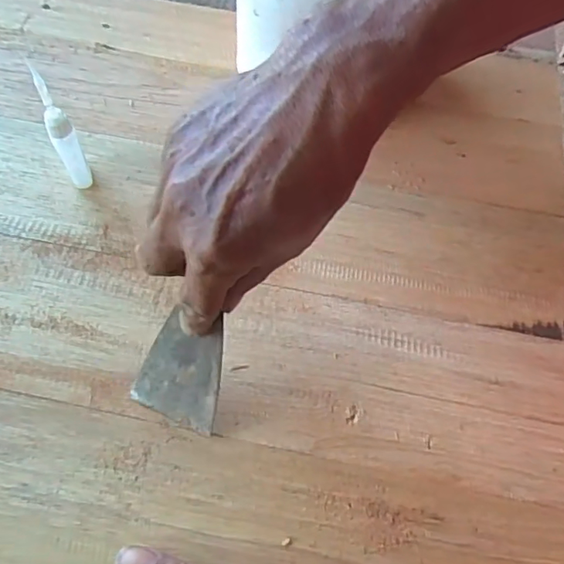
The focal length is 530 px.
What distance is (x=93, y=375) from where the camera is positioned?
34.5 centimetres

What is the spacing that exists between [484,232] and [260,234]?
25.5cm

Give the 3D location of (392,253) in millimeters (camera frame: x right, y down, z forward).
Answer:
(83, -21, 402)

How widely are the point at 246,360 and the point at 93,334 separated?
10.5cm

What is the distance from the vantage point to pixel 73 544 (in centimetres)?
29.5

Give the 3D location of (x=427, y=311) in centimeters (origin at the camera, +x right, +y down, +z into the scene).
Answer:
(10.4, 2.1, 38.1)

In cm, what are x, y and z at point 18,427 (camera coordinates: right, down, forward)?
(-16.2, 9.0, 32.7)

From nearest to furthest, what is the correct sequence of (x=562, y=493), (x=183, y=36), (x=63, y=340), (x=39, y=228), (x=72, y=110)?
(x=562, y=493)
(x=63, y=340)
(x=39, y=228)
(x=72, y=110)
(x=183, y=36)

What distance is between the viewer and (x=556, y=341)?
374mm

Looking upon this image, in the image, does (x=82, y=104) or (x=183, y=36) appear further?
(x=183, y=36)

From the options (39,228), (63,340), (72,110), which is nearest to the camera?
(63,340)

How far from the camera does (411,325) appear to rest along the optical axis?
37.5 centimetres

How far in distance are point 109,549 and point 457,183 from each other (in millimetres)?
363

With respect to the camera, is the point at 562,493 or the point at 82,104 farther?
the point at 82,104

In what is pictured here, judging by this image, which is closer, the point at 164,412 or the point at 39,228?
the point at 164,412

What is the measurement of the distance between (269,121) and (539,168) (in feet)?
1.094

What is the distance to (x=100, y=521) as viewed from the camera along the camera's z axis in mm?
302

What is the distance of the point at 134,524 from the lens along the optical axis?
0.992 feet

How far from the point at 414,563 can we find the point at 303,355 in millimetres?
138

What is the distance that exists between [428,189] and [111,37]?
1.100ft

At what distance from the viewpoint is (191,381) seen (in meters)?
0.324

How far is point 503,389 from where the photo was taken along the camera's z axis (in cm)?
35.3

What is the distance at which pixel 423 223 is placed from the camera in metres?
0.418
